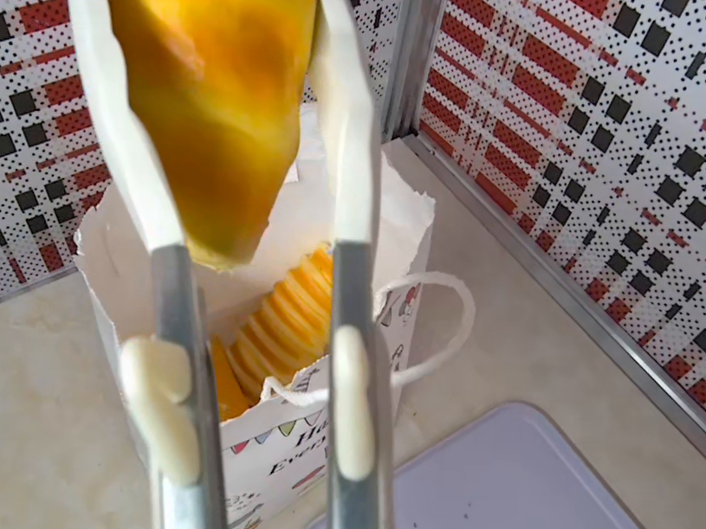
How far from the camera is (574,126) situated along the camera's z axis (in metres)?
0.654

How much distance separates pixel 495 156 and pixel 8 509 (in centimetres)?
64.3

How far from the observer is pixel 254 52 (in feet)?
0.415

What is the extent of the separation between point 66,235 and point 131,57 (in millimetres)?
593

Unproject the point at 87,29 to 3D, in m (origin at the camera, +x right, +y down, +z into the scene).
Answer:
(-0.053, -0.043, 0.113)

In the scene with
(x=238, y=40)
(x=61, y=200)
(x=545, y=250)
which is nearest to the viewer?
(x=238, y=40)

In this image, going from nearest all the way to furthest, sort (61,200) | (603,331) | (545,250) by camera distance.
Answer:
(61,200) < (603,331) < (545,250)

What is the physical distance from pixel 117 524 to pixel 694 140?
58.5cm

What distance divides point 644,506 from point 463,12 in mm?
514

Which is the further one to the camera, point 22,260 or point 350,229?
point 22,260

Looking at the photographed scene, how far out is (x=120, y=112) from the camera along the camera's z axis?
10.5 cm

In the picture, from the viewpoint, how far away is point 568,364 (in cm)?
62.6

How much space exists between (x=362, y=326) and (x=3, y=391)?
1.814 feet

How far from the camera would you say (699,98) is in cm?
54.4

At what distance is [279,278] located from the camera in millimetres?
487

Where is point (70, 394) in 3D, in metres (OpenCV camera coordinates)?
(-0.273, 0.117, 0.521)

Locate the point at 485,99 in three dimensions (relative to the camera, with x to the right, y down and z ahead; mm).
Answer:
(150, -177, 738)

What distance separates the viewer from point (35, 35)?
1.597 ft

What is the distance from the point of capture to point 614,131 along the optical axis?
24.43 inches

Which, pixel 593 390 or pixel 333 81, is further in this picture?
pixel 593 390

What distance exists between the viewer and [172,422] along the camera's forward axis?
2.96 inches
